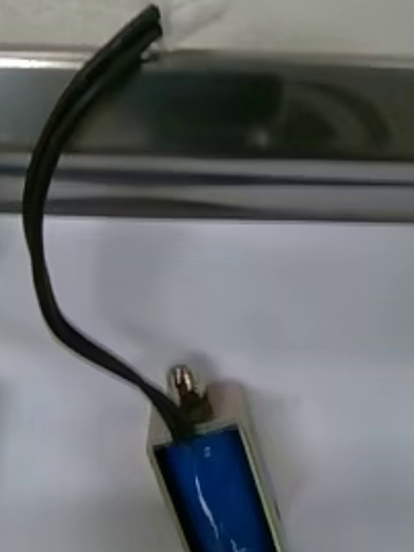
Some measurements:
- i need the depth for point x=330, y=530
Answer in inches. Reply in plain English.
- In camera coordinates, point x=330, y=530 has a depth of 5.6 in.
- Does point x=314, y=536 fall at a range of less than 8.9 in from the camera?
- yes
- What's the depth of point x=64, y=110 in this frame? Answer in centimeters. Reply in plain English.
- The camera is separated from point x=64, y=110 by 8.9 cm.
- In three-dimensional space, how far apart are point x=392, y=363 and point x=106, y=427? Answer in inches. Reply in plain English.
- Measured point to point, point x=392, y=363 and point x=106, y=427 are 1.9 in apart.
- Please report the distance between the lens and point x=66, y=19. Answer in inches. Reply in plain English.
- Seen from the camera, point x=66, y=19 lies at a depth of 4.6 in.
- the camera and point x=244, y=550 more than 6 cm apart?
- yes
